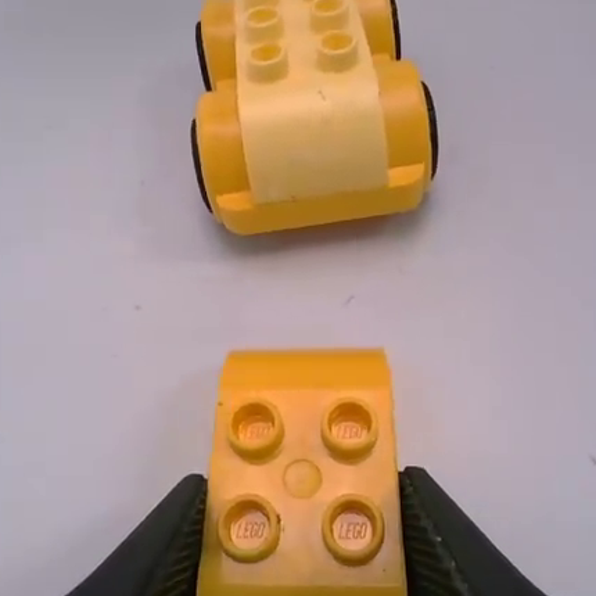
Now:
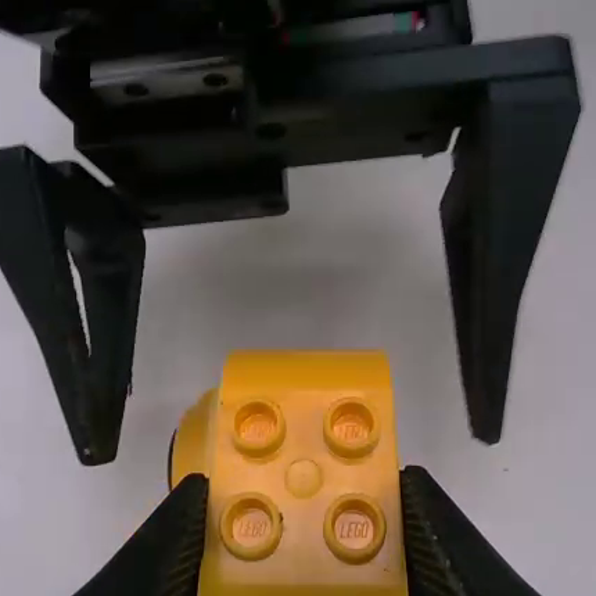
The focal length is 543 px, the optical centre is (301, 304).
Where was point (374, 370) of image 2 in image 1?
moved
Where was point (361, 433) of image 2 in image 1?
moved
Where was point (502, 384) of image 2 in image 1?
moved
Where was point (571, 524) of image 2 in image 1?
[586, 83]
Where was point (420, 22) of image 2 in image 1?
out of view
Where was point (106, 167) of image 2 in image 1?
out of view
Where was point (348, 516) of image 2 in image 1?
moved
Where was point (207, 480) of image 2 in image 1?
on the gripper
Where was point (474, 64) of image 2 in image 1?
out of view
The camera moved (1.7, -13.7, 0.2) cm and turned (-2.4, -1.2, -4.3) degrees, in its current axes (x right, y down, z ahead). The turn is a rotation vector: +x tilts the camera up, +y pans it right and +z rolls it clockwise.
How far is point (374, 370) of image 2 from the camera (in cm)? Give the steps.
In image 1: it moved, so can't triangulate
Depth ≈ 10.1 cm
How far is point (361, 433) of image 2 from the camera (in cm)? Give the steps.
In image 1: it moved, so can't triangulate
Depth ≈ 9.4 cm
